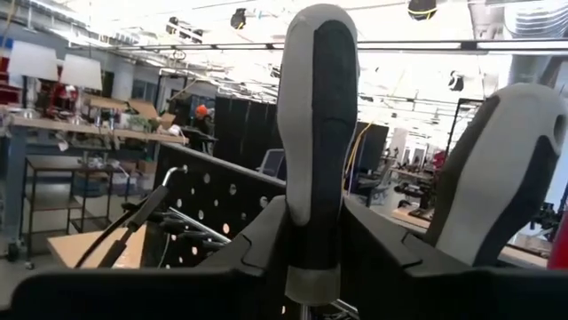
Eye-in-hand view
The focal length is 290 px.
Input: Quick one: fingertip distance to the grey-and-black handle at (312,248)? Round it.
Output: Approximately 2 centimetres.
